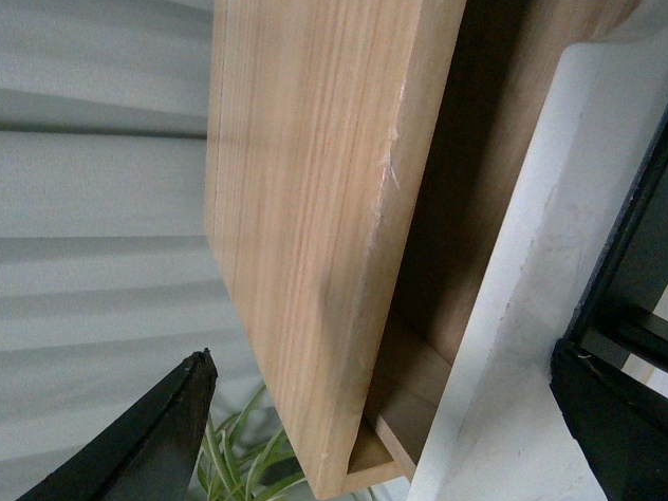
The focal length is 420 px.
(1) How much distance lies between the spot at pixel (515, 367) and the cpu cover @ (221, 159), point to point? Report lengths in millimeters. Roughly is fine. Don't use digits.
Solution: Not found.
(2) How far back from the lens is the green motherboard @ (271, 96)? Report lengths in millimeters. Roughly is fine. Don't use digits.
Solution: No green motherboard in this image.
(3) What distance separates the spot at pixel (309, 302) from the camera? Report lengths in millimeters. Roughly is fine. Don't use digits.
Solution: One hundred fifty-six millimetres.
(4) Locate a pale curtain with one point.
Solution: (101, 207)
